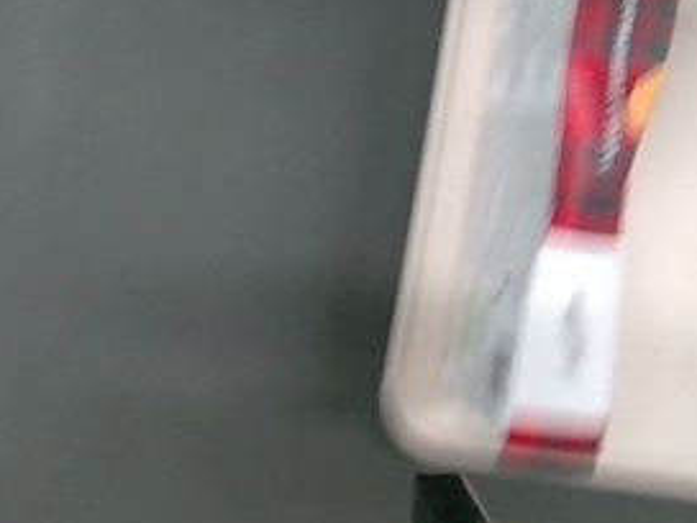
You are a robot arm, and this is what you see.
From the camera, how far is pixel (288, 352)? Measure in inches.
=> 19.5 inches, roughly.
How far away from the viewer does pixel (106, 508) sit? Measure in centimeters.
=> Its depth is about 48.9 centimeters.
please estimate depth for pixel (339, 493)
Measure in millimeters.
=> Maybe 511 millimeters.
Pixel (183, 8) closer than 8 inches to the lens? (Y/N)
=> N.
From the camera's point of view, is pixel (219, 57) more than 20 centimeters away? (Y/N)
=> Y.
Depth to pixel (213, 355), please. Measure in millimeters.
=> Roughly 487 millimeters from the viewpoint.
